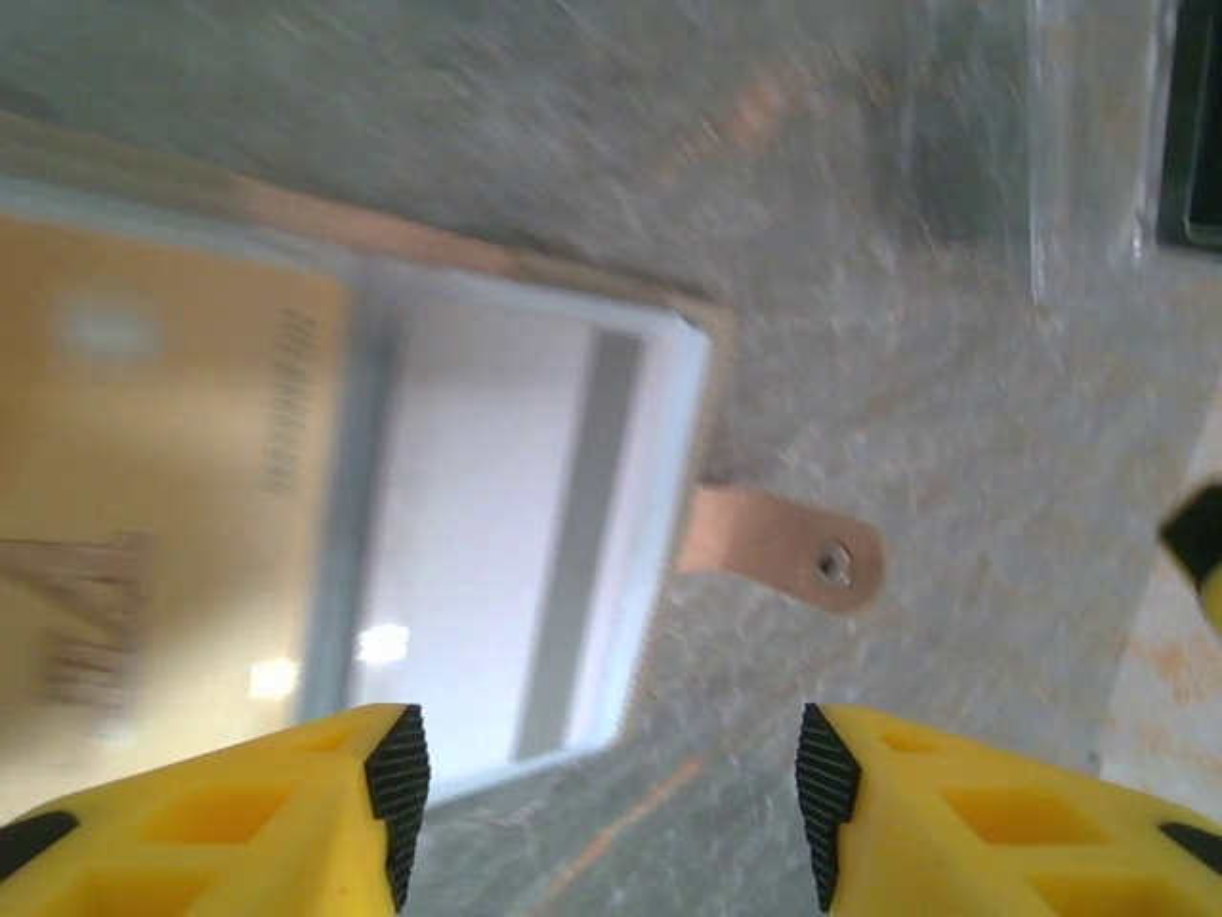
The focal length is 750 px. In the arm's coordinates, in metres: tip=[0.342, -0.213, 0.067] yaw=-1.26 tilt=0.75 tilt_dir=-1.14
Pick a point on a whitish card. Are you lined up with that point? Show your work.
Whitish card: pixel (485, 516)
Spot straight below the gripper: (428, 601)
Error right in the picture ≈ 0.012 m
Error up in the picture ≈ 0.011 m
Picture right, in the arm's axes = (cos(yaw), sin(yaw)) = (cos(-1.26), sin(-1.26)) = (0.306, -0.952)
Picture up, in the arm's axes = (-sin(yaw), cos(yaw)) = (0.952, 0.306)
Move = error right × picture right + error up × picture up = 0.012 × (0.306, -0.952) + 0.011 × (0.952, 0.306) = (0.014, -0.008) m
Goal = tip + move = (0.342, -0.213) + (0.014, -0.008) = (0.356, -0.221) m
Distance to move = √(0.014² + (-0.008)²) = 0.016 m
Lined up (within 0.02 m)? 0.016 < 0.02, so yes
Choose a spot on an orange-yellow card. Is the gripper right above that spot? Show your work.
Orange-yellow card: pixel (153, 440)
Spot straight below the gripper: (428, 601)
Error right in the picture ≈ -0.034 m
Error up in the picture ≈ 0.036 m
Picture right, in the arm's axes = (cos(yaw), sin(yaw)) = (cos(-1.26), sin(-1.26)) = (0.306, -0.952)
Picture up, in the arm's axes = (-sin(yaw), cos(yaw)) = (0.952, 0.306)
Move = error right × picture right + error up × picture up = -0.034 × (0.306, -0.952) + 0.036 × (0.952, 0.306) = (0.024, 0.043) m
Goal = tip + move = (0.342, -0.213) + (0.024, 0.043) = (0.366, -0.170) m
Distance to move = √(0.024² + 0.043²) = 0.049 m
Lined up (within 0.02 m)? 0.049 ≥ 0.02, so no
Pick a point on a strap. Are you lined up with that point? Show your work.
Strap: pixel (783, 549)
Spot straight below the gripper: (428, 601)
Error right in the picture ≈ 0.086 m
Error up in the picture ≈ -0.018 m (as if seen from straight overhead; perspective puts the point's pixel above the landing spot)
Picture right, in the arm's axes = (cos(yaw), sin(yaw)) = (cos(-1.26), sin(-1.26)) = (0.306, -0.952)
Picture up, in the arm's axes = (-sin(yaw), cos(yaw)) = (0.952, 0.306)
Move = error right × picture right + error up × picture up = 0.086 × (0.306, -0.952) + (-0.018) × (0.952, 0.306) = (0.009, -0.087) m
Goal = tip + move = (0.342, -0.213) + (0.009, -0.087) = (0.351, -0.300) m
Distance to move = √(0.009² + (-0.087)²) = 0.087 m
Lined up (within 0.02 m)? 0.087 ≥ 0.02, so no
